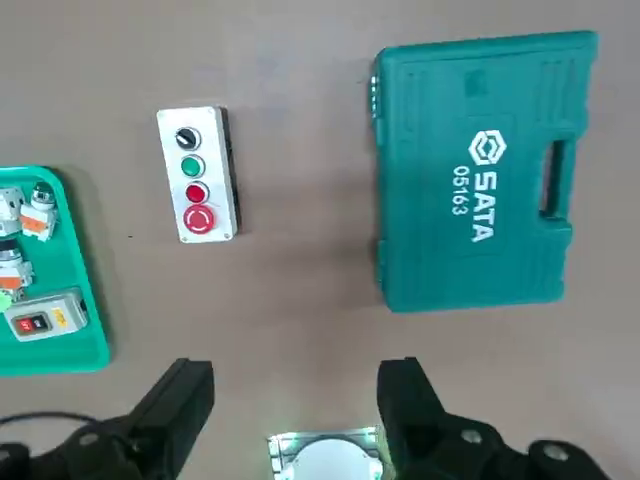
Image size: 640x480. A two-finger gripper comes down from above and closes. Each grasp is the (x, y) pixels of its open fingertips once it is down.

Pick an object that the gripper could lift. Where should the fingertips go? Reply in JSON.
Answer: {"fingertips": [[168, 190], [235, 184]]}

